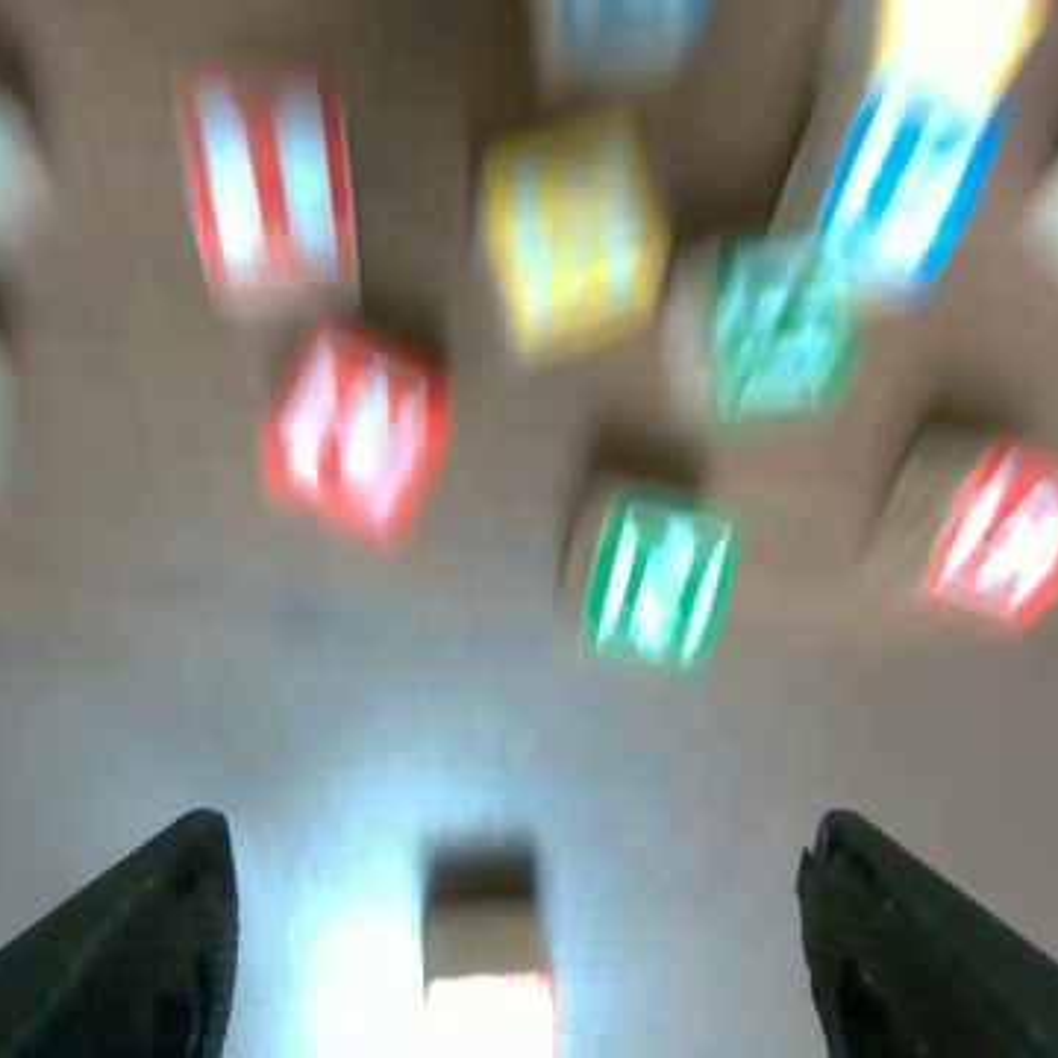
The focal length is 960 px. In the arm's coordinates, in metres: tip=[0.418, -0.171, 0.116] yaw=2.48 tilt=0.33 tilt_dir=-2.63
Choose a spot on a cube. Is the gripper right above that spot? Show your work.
Cube: at (574, 221)
Going straight down, the gripper lands at: (435, 595)
Offset right in the picture ≈ 0.024 m
Offset up in the picture ≈ 0.077 m
Picture right, in the arm's axes = (cos(yaw), sin(yaw)) = (cos(2.48), sin(2.48)) = (-0.789, 0.614)
Picture up, in the arm's axes = (-sin(yaw), cos(yaw)) = (-0.614, -0.789)
Move = offset right * picture right + offset up * picture up = 0.024 * (-0.789, 0.614) + 0.077 * (-0.614, -0.789) = (-0.066, -0.046) m
New position = tip + move = (0.418, -0.171) + (-0.066, -0.046) = (0.352, -0.217) m
Length of the move = sqrt((-0.066)^2 + (-0.046)^2) = 0.080 m
Lined up (within 0.02 m)? 0.080 >= 0.02, so no
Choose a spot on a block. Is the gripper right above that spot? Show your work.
Block: at (260, 116)
Going straight down, the gripper lands at: (435, 595)
Offset right in the picture ≈ -0.033 m
Offset up in the picture ≈ 0.094 m
Picture right, in the arm's axes = (cos(yaw), sin(yaw)) = (cos(2.48), sin(2.48)) = (-0.789, 0.614)
Picture up, in the arm's axes = (-sin(yaw), cos(yaw)) = (-0.614, -0.789)
Move = offset right * picture right + offset up * picture up = -0.033 * (-0.789, 0.614) + 0.094 * (-0.614, -0.789) = (-0.032, -0.094) m
New position = tip + move = (0.418, -0.171) + (-0.032, -0.094) = (0.386, -0.265) m
Length of the move = sqrt((-0.032)^2 + (-0.094)^2) = 0.099 m
Lined up (within 0.02 m)? 0.099 >= 0.02, so no
